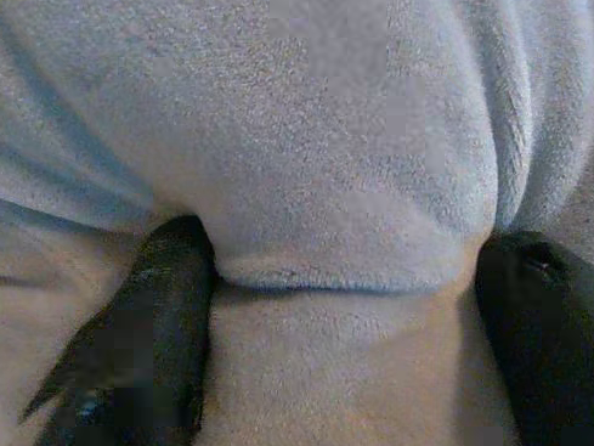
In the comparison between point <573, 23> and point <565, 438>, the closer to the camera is point <565, 438>.
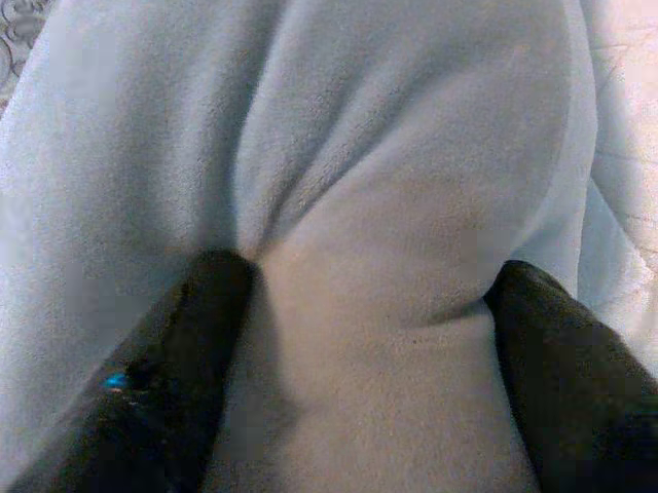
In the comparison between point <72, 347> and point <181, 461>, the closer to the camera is point <181, 461>.
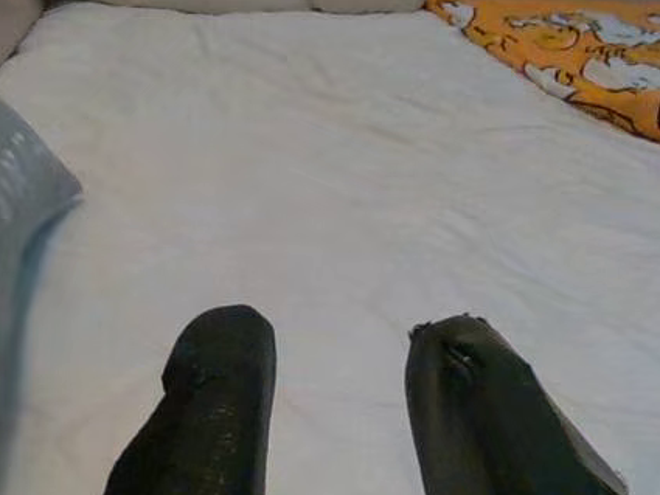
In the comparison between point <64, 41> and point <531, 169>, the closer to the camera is point <531, 169>.
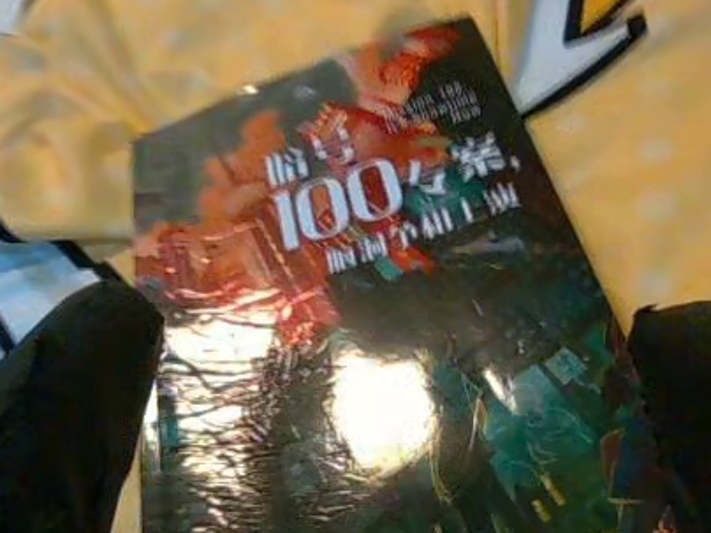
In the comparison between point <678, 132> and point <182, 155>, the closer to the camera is point <678, 132>.
